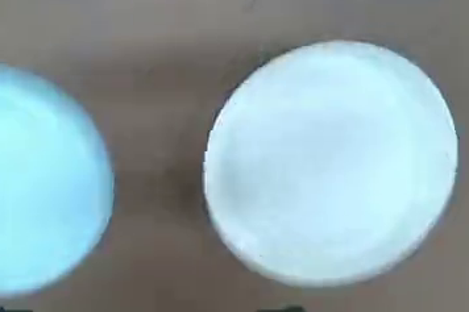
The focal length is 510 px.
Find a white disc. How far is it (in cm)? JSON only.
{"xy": [331, 152], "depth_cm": 37.2}
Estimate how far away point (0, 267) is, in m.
0.379
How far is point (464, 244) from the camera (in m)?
0.420
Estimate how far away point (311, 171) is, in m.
0.376
